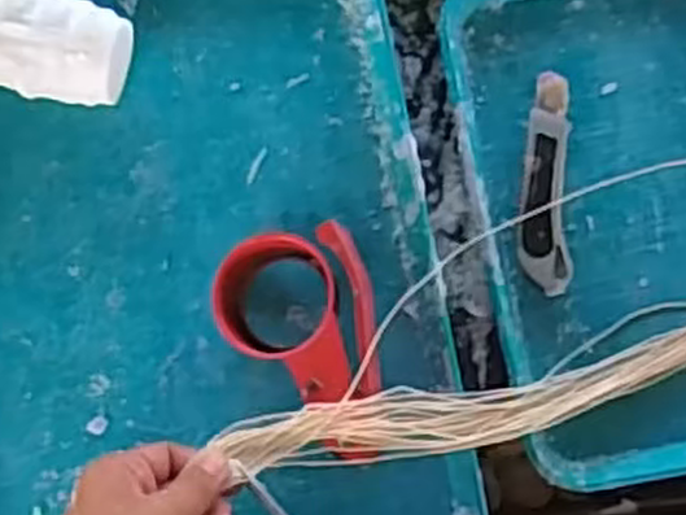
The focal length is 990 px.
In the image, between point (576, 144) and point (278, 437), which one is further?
point (576, 144)

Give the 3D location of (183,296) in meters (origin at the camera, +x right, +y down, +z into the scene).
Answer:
(-0.104, 0.025, 0.645)

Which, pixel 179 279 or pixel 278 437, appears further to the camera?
pixel 179 279

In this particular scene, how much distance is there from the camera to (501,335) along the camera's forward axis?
25.12 inches

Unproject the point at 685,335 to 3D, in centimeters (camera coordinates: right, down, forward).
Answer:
(22.0, 5.0, 64.6)

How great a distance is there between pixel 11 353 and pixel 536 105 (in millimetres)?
381

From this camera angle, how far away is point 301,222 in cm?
65.3

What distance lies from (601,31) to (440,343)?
238 mm

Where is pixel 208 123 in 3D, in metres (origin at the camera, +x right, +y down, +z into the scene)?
(-0.090, -0.089, 0.660)

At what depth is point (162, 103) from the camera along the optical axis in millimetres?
658

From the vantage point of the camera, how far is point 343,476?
630mm

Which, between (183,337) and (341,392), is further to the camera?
(183,337)

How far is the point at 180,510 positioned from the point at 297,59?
319 mm

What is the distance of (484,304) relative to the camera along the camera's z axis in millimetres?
653

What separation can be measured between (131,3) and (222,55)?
70 millimetres

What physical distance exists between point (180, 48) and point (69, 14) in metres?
0.082

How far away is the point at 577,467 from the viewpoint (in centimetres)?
62.8

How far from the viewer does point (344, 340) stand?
0.593 m

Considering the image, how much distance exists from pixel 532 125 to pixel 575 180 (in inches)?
1.89

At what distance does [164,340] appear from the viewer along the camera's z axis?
642 millimetres

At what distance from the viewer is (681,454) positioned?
0.636m
